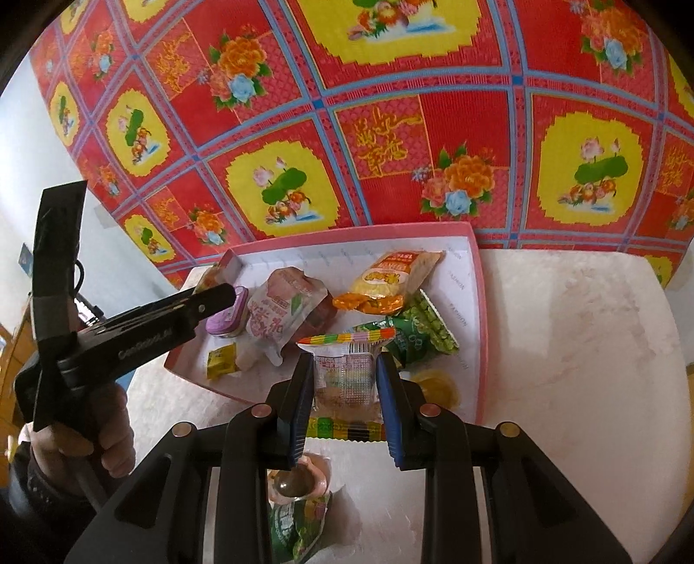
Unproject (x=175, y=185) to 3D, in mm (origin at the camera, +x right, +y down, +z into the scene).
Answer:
(-209, -126, 255)

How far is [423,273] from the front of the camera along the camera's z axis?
21.3 centimetres

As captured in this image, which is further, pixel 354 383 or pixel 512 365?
pixel 512 365

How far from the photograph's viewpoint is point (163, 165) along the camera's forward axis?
23.1 centimetres

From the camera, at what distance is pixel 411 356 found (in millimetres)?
164

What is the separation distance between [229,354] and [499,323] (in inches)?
9.06

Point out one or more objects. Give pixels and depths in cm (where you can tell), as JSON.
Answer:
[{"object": "soft pink-printed pouch", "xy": [282, 307], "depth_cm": 21.5}, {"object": "pale marbled bench", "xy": [577, 330]}, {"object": "rainbow-striped seal", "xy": [347, 338], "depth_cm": 12.1}, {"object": "glossy green pea bag", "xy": [417, 334], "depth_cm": 16.1}]

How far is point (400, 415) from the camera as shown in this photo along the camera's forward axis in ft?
0.242

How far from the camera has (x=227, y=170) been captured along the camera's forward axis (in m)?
0.231

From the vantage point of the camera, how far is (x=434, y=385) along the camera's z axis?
152mm

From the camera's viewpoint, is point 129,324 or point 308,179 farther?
point 308,179

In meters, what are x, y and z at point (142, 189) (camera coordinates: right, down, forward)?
(-0.278, -0.137, 0.263)

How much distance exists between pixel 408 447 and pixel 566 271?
22.2 centimetres

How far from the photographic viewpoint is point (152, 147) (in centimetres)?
21.0

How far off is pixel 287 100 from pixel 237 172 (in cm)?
9.6

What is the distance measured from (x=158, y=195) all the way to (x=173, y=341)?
0.270 m

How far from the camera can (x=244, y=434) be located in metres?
0.062

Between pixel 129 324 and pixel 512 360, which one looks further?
pixel 512 360
